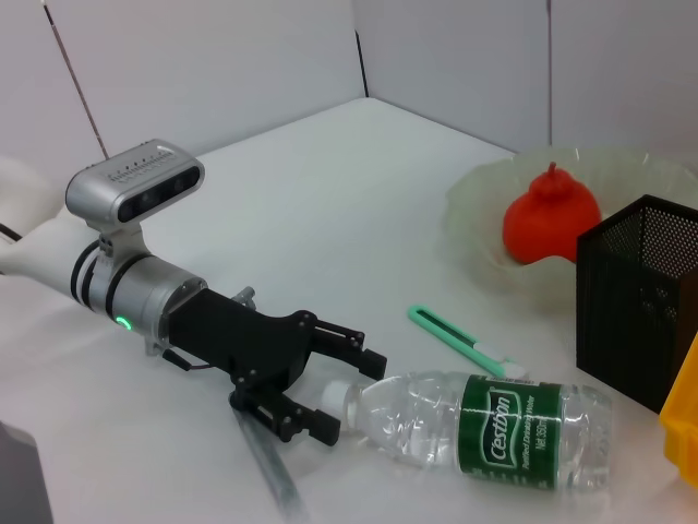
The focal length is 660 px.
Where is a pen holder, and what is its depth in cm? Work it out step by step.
Pixel: (660, 259)
Edge pixels: (637, 200), (637, 401)
Span in the image = 401 - 200 = 201 px
Physical span ~ 13.2 cm
Distance = focal length * physical span / span in the image = 660 * 13.2 / 201 = 43.3 cm
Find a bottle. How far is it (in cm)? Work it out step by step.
Pixel: (505, 430)
Edge pixels: (326, 412), (609, 442)
Span in the image = sqrt((609 - 326)**2 + (442 - 412)**2) = 285 px
Physical span ~ 17.3 cm
Distance = focal length * physical span / span in the image = 660 * 17.3 / 285 = 40.1 cm
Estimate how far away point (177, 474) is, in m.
0.456
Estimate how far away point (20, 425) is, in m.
0.527
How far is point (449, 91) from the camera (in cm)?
84.6
